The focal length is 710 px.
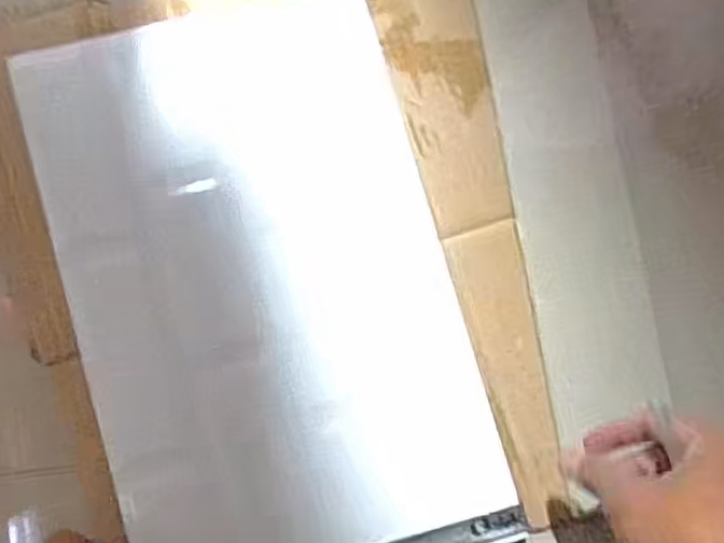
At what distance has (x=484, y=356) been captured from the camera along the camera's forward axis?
1.636 ft

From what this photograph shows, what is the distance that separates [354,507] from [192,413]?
12.2 centimetres

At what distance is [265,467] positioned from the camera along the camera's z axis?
1.454ft

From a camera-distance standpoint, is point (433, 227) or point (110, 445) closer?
point (110, 445)

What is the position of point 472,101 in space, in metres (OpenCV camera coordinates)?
(0.075, -0.120, 0.526)

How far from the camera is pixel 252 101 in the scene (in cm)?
48.8

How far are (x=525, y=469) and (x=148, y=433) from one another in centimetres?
25.5

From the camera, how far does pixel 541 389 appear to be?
19.69 inches

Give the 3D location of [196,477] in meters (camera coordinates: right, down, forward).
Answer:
(-0.106, 0.131, 0.432)

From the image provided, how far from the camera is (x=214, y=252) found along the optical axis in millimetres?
461

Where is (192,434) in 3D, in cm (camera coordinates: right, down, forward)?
(-11.0, 10.5, 43.7)

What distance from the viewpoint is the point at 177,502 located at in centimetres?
42.5

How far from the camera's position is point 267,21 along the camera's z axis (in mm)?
502

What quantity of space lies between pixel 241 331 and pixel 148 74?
0.610 ft

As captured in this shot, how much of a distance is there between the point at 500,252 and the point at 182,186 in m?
0.22

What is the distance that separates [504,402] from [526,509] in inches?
2.87

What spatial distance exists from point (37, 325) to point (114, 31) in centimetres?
20.8

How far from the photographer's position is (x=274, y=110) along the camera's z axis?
489mm

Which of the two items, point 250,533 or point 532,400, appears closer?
point 250,533

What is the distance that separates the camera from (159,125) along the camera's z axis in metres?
0.47

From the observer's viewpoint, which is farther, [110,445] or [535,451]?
[535,451]
